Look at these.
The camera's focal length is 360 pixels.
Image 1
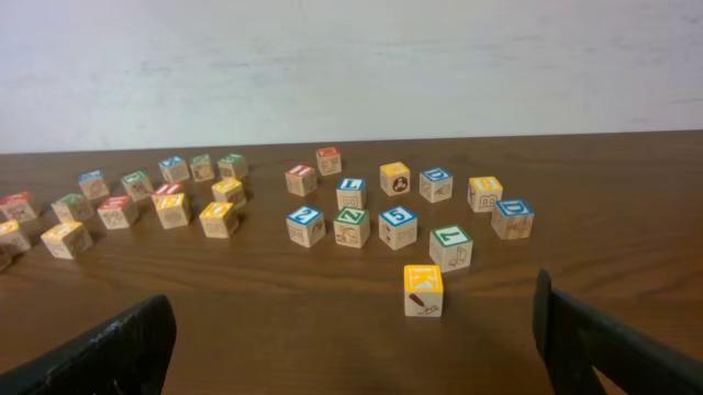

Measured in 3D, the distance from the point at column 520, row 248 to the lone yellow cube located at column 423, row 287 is 13.9 centimeters.
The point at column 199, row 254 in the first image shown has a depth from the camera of 39.0 centimeters.
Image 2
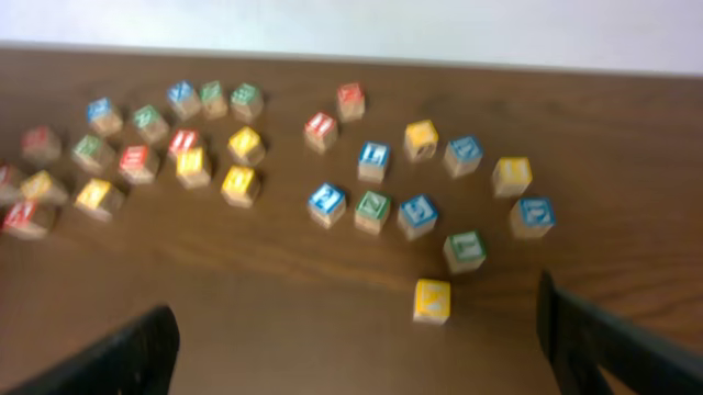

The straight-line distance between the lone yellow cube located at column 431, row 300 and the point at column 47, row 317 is 39.8 centimeters.
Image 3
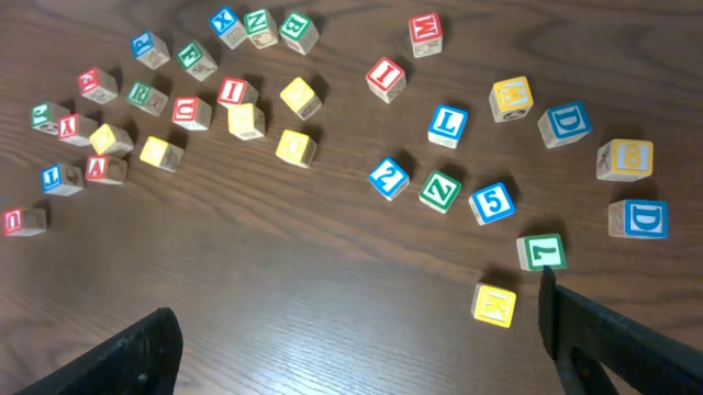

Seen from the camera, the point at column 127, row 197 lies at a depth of 45.0 centimeters.
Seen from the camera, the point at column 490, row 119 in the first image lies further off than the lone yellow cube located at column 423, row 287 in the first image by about 30.2 centimeters.
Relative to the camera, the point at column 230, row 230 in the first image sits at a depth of 41.1 centimeters.
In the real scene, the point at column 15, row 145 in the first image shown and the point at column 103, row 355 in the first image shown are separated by 88.3 centimeters, point to point.
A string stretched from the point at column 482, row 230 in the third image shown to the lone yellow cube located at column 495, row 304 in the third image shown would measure 7.3 centimeters.
